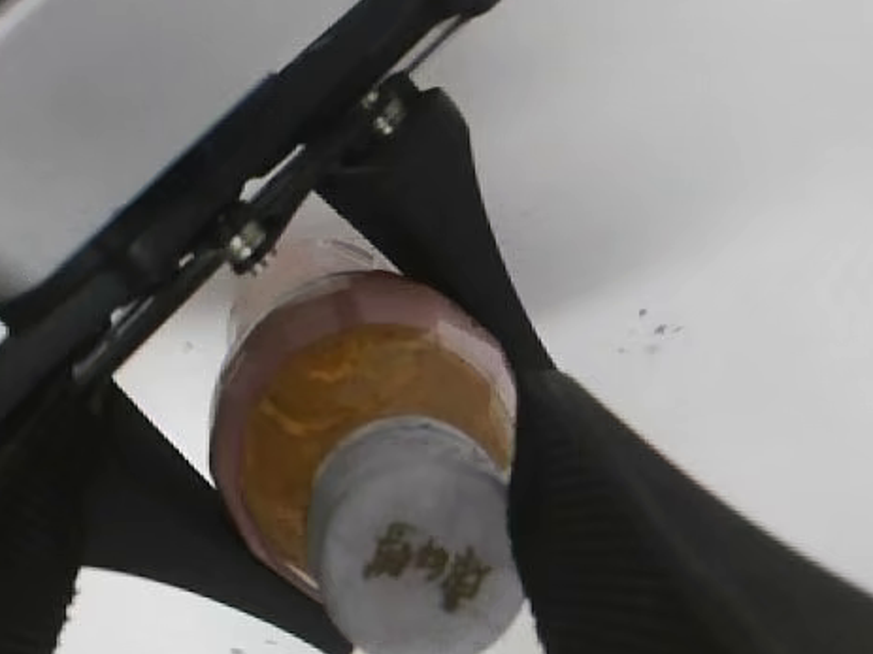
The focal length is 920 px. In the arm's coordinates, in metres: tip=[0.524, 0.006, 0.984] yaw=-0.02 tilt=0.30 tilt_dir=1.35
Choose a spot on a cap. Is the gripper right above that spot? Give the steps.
Cap: pixel (421, 562)
Going straight down, the gripper lands at: (290, 397)
Offset right in the image ~ 0.015 m
Offset up in the image ~ -0.013 m
Image right, in the arm's axes = (cos(yaw), sin(yaw)) = (cos(-0.02), sin(-0.02)) = (1.000, -0.020)
Image up, in the arm's axes = (-sin(yaw), cos(yaw)) = (0.020, 1.000)
Move = offset right * image right + offset up * image up = 0.015 * (1.000, -0.020) + (-0.013) * (0.020, 1.000) = (0.015, -0.013) m
New position = tip + move = (0.524, 0.006) + (0.015, -0.013) = (0.539, -0.007) m
Distance to move = sqrt(0.015**2 + (-0.013)**2) = 0.01985 m
Lined up (within 0.02 m)? 0.01985 < 0.02, so yes
